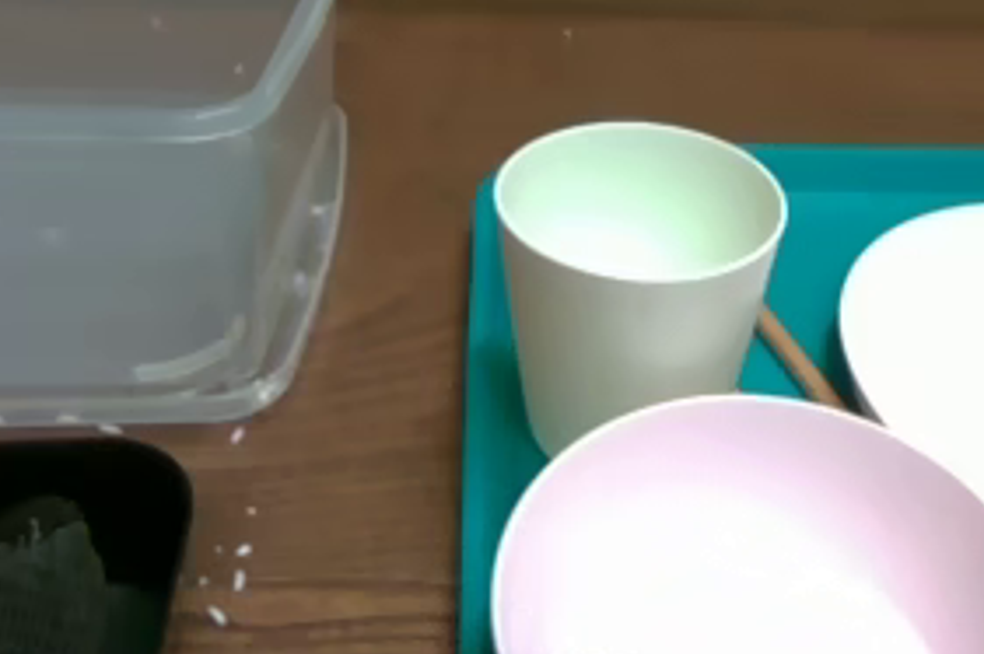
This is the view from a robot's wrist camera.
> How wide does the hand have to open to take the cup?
6.6 centimeters
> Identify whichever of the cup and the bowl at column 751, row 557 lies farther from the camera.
the cup
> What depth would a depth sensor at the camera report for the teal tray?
47.5 centimeters
